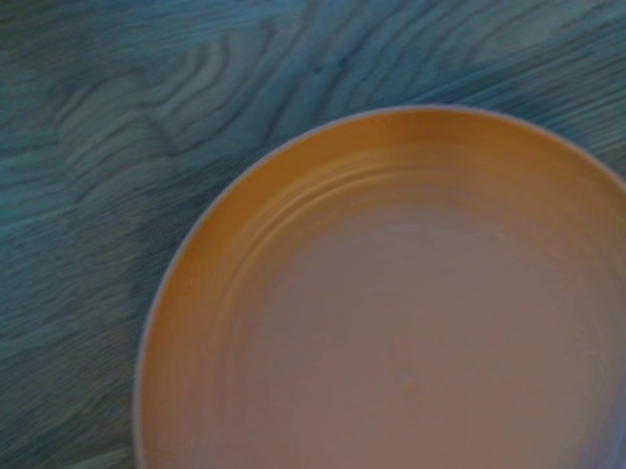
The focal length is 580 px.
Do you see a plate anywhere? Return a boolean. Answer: true
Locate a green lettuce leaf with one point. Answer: This image doesn't seem to have a green lettuce leaf in it.
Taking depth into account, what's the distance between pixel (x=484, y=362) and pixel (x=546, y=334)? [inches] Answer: approx. 1.0 in
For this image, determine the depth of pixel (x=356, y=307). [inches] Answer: approx. 9.3 in
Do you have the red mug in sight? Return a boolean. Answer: false
